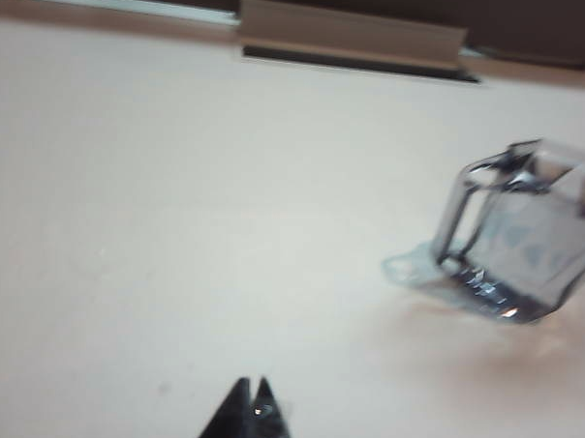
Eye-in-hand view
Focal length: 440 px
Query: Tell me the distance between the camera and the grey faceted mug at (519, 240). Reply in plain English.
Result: 25.8 centimetres.
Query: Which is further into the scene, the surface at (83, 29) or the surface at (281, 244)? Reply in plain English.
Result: The surface at (83, 29), it's more distant.
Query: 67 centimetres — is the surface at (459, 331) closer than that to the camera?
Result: Yes.
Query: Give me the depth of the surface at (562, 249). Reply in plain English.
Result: The depth is 25.0 centimetres.
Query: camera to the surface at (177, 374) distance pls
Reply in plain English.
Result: About 22.6 centimetres from the camera.
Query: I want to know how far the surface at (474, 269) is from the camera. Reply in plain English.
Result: Somewhere near 29.3 centimetres.
